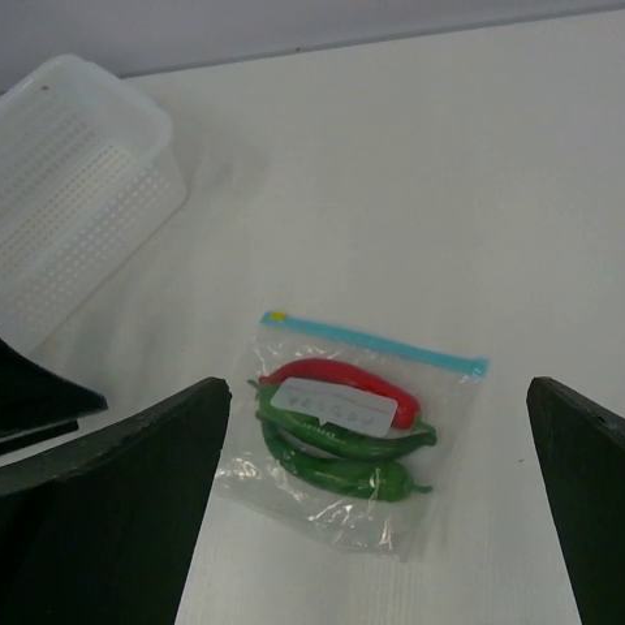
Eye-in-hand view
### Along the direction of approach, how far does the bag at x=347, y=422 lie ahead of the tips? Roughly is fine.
Something like 126 millimeters.

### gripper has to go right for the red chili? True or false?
false

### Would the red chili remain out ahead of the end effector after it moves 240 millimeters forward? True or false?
false

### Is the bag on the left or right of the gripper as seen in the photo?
Left.

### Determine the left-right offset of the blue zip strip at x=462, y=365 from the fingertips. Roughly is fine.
I'd say 71 millimeters right.

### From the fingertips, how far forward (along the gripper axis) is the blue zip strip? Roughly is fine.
182 millimeters in the pointing direction.

